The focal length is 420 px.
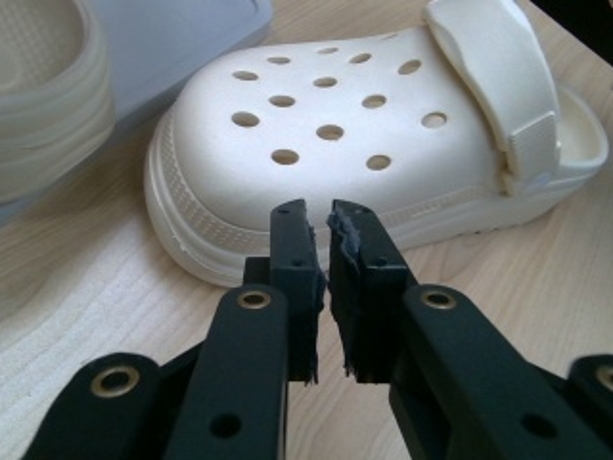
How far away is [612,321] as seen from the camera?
0.260 meters

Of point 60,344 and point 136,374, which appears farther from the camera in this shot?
point 60,344

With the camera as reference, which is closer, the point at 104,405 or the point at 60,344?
the point at 104,405

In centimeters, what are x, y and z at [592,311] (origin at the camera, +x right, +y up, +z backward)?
(16.9, -4.8, -25.7)

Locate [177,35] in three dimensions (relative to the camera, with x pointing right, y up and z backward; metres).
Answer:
(-0.072, 0.107, -0.224)

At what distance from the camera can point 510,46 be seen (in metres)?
0.159

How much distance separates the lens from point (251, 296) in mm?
72

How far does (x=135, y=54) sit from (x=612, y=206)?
0.335m

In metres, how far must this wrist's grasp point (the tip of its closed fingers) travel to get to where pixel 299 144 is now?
0.052

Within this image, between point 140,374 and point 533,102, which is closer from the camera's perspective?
point 140,374

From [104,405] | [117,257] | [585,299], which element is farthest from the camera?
[585,299]

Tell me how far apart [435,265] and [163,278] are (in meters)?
0.142

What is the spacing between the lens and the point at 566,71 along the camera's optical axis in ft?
1.263

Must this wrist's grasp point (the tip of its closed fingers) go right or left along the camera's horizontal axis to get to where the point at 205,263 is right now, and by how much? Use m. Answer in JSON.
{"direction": "left", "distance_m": 0.041}

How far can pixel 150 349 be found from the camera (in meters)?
0.158

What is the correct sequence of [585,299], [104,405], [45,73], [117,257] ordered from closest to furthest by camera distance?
[104,405] → [45,73] → [117,257] → [585,299]

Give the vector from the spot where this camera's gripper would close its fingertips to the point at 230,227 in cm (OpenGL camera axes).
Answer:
(-2.8, 0.9, -3.1)

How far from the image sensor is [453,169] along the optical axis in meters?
0.169

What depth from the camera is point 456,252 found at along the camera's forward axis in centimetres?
24.0

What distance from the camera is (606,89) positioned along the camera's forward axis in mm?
397

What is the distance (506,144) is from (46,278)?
0.616 feet

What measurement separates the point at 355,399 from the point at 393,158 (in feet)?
0.338

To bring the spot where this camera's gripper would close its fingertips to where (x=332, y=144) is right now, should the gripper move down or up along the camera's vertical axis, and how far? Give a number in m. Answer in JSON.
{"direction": "up", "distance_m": 0.038}

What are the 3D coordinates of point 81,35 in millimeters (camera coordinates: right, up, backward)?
(-79, 69, -140)

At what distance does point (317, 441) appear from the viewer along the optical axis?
6.56 inches

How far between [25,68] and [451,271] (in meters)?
0.218

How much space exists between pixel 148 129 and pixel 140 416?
17.8 centimetres
